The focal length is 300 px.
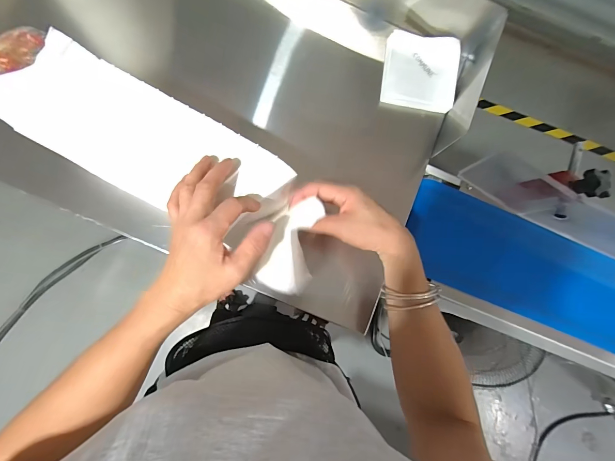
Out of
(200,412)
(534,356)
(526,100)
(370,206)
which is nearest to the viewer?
(200,412)

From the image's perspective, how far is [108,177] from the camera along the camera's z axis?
1.222ft

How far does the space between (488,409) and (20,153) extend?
5.715 ft

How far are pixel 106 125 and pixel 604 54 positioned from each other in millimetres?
2137

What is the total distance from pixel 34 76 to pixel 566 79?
7.119 feet

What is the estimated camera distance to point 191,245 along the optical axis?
275 millimetres

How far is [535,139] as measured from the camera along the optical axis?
156.1 cm

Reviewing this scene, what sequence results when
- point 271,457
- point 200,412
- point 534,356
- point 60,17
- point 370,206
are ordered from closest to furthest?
point 271,457 → point 200,412 → point 370,206 → point 60,17 → point 534,356

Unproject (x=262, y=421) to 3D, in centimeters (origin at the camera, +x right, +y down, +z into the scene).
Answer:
(-3.3, 13.7, 21.6)

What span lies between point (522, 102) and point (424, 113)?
172.2cm

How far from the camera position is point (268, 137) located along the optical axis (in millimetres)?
522

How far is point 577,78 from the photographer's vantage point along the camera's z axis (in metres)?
1.55

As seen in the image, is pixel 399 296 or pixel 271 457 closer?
pixel 271 457

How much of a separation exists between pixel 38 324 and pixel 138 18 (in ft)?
4.18

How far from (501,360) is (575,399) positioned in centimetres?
78.7

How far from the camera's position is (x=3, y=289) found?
1386 millimetres

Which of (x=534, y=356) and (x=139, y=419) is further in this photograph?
(x=534, y=356)

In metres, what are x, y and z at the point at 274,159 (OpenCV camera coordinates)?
(-0.039, -0.082, 0.349)

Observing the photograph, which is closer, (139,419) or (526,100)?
(139,419)

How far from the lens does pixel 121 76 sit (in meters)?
0.34

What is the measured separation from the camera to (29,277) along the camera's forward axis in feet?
4.64

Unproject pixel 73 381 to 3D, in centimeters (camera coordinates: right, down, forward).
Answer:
(-21.3, 13.7, 27.3)

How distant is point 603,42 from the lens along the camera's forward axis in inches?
57.16
